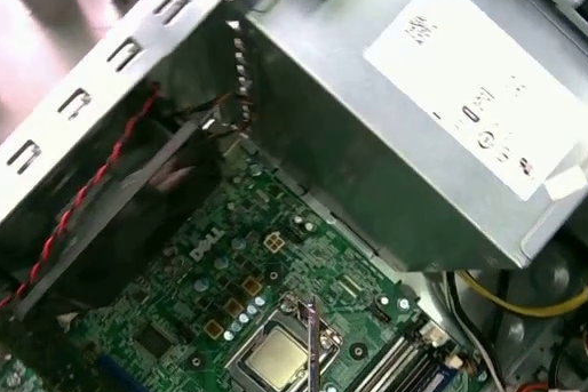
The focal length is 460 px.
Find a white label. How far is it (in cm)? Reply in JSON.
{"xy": [447, 57], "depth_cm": 16.2}
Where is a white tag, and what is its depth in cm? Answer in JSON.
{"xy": [562, 184], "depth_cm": 16.3}
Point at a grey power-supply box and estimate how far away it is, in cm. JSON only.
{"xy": [451, 118], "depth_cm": 16.2}
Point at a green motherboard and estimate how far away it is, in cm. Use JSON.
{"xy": [187, 372], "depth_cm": 29.3}
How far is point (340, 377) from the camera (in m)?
0.30
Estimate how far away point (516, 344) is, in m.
0.32
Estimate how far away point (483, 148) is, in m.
0.16
